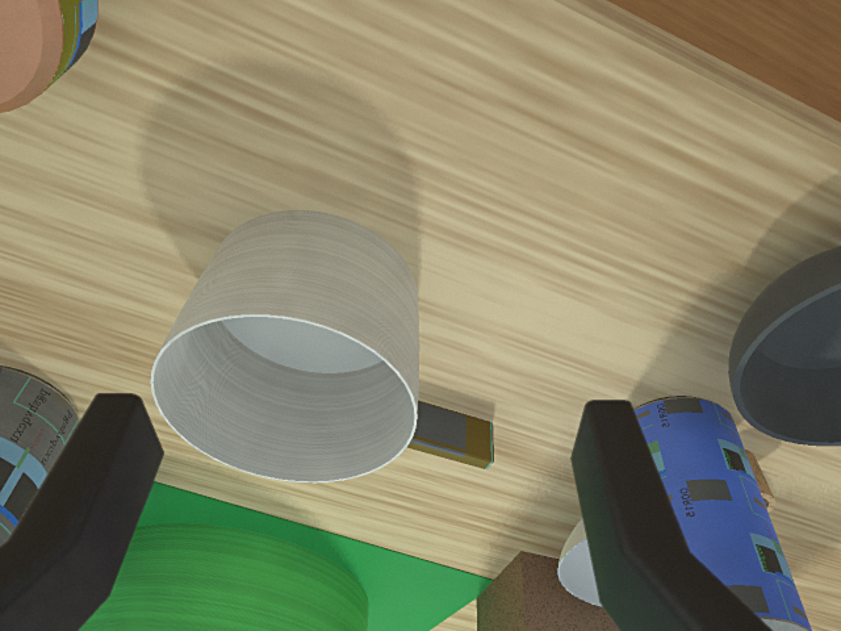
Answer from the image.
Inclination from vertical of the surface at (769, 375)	39 degrees
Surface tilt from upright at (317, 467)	1 degree
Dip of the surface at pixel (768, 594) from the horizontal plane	90 degrees
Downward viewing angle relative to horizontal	46 degrees
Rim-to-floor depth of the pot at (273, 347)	6.4 cm
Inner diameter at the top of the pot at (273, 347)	10.5 cm
